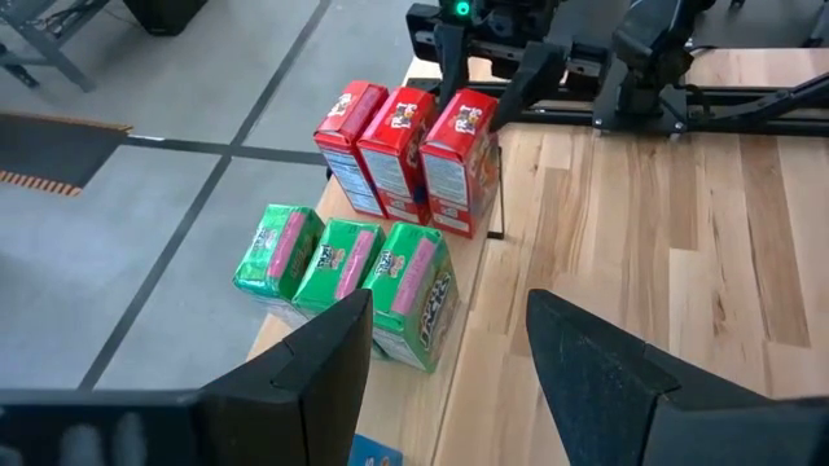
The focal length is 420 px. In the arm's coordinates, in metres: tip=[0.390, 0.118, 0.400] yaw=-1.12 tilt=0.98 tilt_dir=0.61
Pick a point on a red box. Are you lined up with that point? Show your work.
Red box: pixel (390, 141)
Going straight down, the gripper lands: below the image
Gap right in the image ≈ -0.064 m
Gap up in the image ≈ 0.213 m
Image right, in the arm's axes = (cos(yaw), sin(yaw)) = (cos(-1.12), sin(-1.12)) = (0.436, -0.900)
Image up, in the arm's axes = (-sin(yaw), cos(yaw)) = (0.900, 0.436)
Move = gap right · image right + gap up · image up = -0.064 · (0.436, -0.900) + 0.213 · (0.900, 0.436) = (0.164, 0.150) m
Goal = tip + move = (0.390, 0.118) + (0.164, 0.150) = (0.554, 0.268) m
Length of the move = √(0.164² + 0.150²) = 0.222 m
Lined up (within 0.02 m)? 0.222 ≥ 0.02, so no
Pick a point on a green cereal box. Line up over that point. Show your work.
Green cereal box: pixel (409, 280)
Going straight down, the gripper lands: below the image
Gap right in the image ≈ -0.047 m
Gap up in the image ≈ 0.086 m
Image right, in the arm's axes = (cos(yaw), sin(yaw)) = (cos(-1.12), sin(-1.12)) = (0.436, -0.900)
Image up, in the arm's axes = (-sin(yaw), cos(yaw)) = (0.900, 0.436)
Move = gap right · image right + gap up · image up = -0.047 · (0.436, -0.900) + 0.086 · (0.900, 0.436) = (0.057, 0.080) m
Goal = tip + move = (0.390, 0.118) + (0.057, 0.080) = (0.447, 0.198) m
Length of the move = √(0.057² + 0.080²) = 0.098 m
Lined up before the move (within 0.02 m)? 0.098 ≥ 0.02, so no
